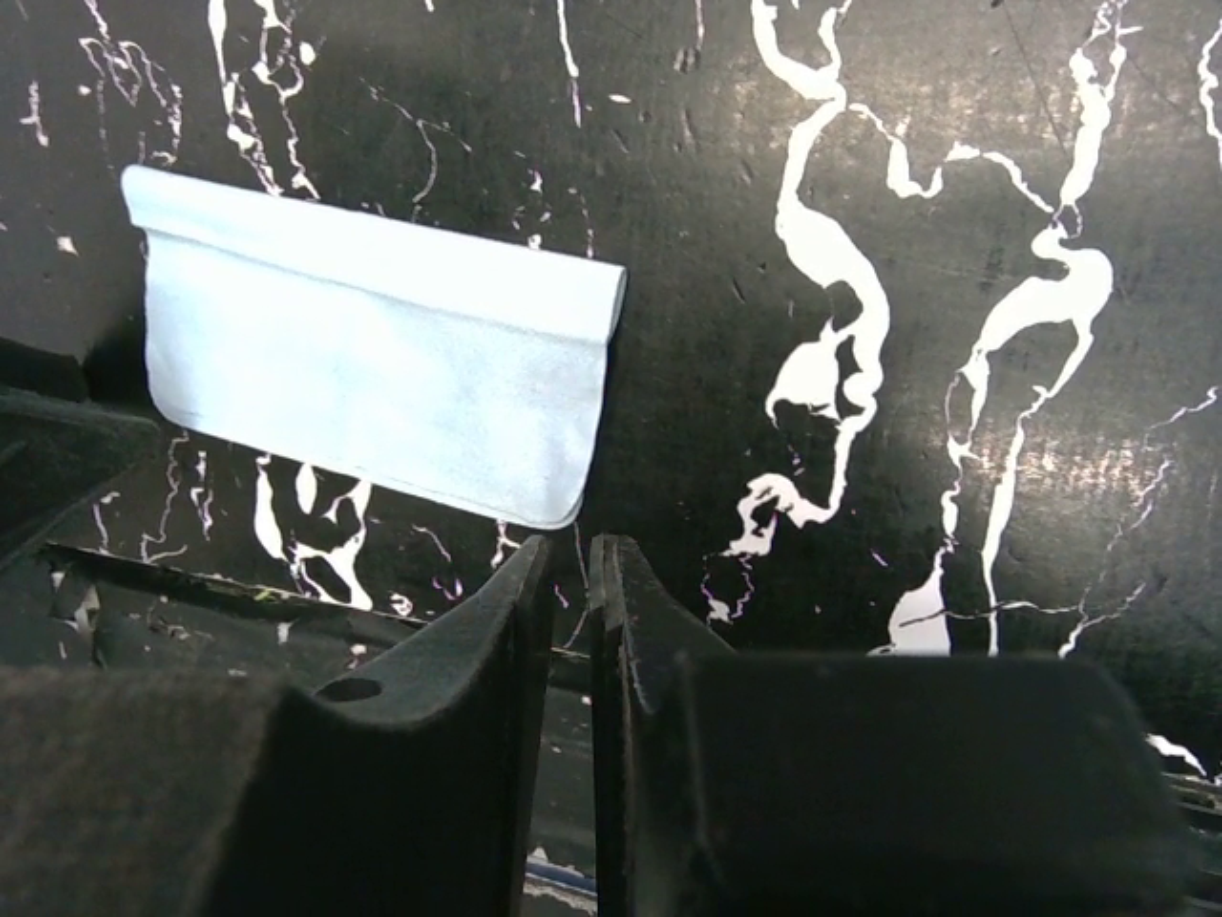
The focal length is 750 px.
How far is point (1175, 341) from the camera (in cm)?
14.1
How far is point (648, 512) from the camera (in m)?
0.18
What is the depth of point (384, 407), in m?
0.20
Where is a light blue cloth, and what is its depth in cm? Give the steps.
Position in the image: (422, 362)
Endpoints: (326, 466), (377, 219)
Apparent size = √((377 − 326)² + (466 − 219)²) = 252 px
True size ≈ 6.8 cm
Depth = focal length × true size / apparent size = 750 × 6.8 / 252 = 20.2 cm
